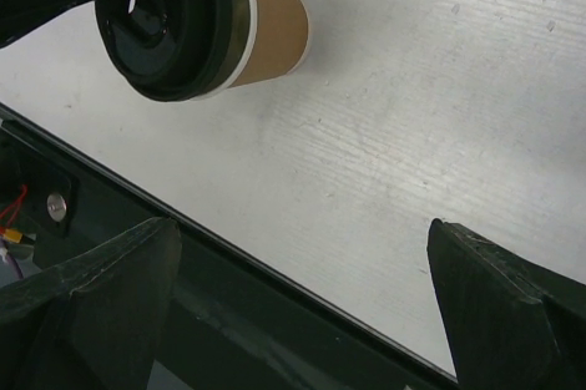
Q: So is the tan kraft paper cup left of the fingers, or right of them? Answer in a sentence.
A: It's left for the tan kraft paper cup.
Q: What is the depth gap between the gripper fingertips and the tan kraft paper cup, along the approach direction only? Tell me briefly.
A: 15.4 cm more.
